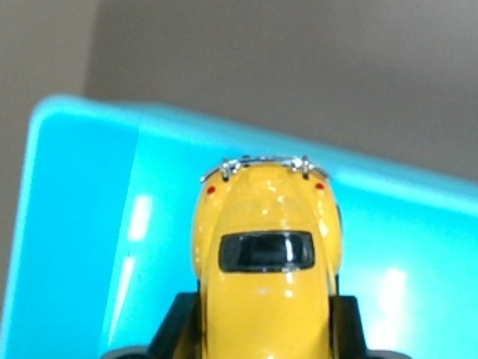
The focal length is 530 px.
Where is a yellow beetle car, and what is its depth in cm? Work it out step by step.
Location: (265, 241)
Edge pixels: (202, 308), (328, 308)
Size in pixels = 328 - 202 = 126 px
Real size ~ 3.5 cm
Distance = focal length * real size / size in pixels = 530 * 3.5 / 126 = 14.7 cm
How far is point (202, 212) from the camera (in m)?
0.165
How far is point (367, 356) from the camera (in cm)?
12.1
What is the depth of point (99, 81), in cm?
31.8
